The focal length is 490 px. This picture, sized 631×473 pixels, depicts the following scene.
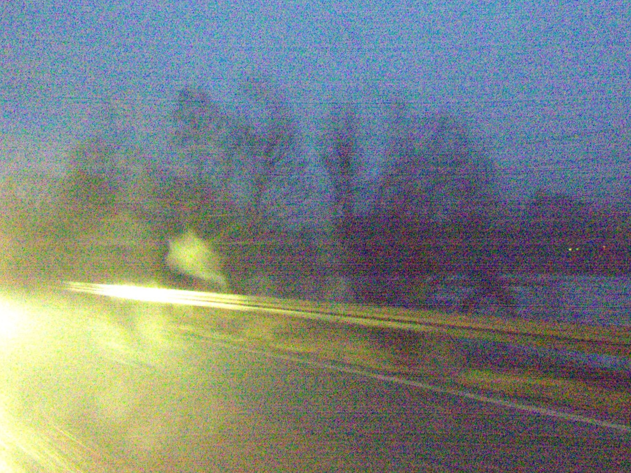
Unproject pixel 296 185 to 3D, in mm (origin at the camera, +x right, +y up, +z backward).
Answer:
(-1659, 4510, -45114)

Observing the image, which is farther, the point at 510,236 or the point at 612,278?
the point at 510,236

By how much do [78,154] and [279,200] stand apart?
49.3 metres

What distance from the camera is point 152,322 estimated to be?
40.3ft

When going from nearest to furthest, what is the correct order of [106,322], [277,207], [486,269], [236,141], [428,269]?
1. [236,141]
2. [106,322]
3. [428,269]
4. [486,269]
5. [277,207]

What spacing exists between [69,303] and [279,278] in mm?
57123

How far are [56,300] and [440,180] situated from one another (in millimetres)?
22798

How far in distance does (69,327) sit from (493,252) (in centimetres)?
2529

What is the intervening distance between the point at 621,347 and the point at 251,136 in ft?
173

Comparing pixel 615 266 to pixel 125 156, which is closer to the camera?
pixel 615 266

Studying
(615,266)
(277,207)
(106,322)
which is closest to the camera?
(106,322)

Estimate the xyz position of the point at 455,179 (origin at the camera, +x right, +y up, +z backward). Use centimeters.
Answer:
(936, 365, -3174)

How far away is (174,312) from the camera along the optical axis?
13590 millimetres

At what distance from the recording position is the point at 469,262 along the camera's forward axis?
35.4 m

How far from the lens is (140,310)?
1404 centimetres

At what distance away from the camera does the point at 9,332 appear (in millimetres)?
10096

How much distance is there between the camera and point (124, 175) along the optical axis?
73.6m

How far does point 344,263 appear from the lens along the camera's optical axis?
47.3m

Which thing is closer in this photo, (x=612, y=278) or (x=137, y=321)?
(x=137, y=321)

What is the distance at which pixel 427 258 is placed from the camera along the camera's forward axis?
29946mm

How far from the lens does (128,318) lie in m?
13.2

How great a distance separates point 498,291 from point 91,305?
32.1 m

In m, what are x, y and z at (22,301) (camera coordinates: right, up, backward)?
(-10.30, -2.24, -18.18)
